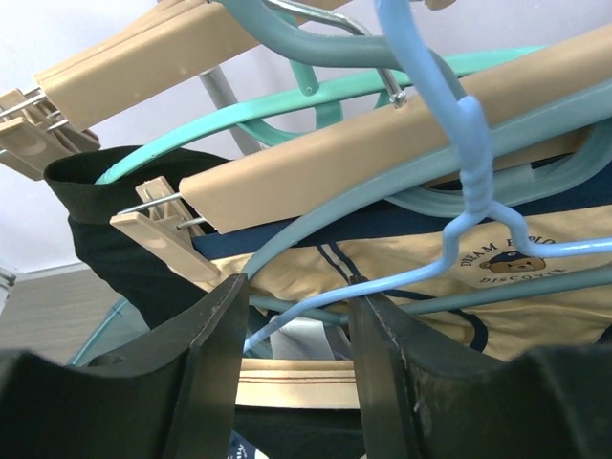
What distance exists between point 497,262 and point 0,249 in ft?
3.204

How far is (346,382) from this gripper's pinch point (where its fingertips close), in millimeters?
53

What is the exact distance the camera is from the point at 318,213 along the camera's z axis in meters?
0.142

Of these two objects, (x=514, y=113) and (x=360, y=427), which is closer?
(x=514, y=113)

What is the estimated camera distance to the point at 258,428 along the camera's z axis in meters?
0.215

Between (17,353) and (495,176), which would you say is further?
(495,176)

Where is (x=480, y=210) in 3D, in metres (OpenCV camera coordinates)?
(0.038, -0.004, 0.090)

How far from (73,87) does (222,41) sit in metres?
0.079

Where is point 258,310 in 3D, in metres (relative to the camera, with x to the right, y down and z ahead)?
(-0.026, 0.045, 0.230)

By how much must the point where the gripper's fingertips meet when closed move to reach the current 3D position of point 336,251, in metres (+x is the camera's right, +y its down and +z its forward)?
(0.017, -0.011, 0.026)

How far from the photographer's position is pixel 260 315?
232mm

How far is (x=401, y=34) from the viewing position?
5.8 centimetres

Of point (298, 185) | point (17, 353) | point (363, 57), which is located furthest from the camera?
point (298, 185)

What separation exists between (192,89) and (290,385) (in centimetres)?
44.8

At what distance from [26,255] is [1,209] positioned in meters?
0.157

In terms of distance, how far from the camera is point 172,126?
22.60 inches

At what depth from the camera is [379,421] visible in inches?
3.30

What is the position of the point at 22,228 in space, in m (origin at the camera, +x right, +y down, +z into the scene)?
(-0.540, -0.003, 0.778)

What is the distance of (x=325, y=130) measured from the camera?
0.126 metres

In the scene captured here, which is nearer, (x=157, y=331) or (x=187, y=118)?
(x=157, y=331)

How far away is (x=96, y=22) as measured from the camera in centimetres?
46.6

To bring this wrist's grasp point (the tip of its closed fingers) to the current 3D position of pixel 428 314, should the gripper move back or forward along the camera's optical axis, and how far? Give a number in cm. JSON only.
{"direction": "forward", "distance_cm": 5.4}

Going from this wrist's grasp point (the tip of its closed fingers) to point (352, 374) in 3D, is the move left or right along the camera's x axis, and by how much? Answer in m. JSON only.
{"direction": "right", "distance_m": 0.023}

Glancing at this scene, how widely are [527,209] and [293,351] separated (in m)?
0.157

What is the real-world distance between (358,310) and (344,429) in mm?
104

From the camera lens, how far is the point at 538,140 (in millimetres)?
94

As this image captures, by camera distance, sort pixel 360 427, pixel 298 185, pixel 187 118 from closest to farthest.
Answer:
1. pixel 298 185
2. pixel 360 427
3. pixel 187 118
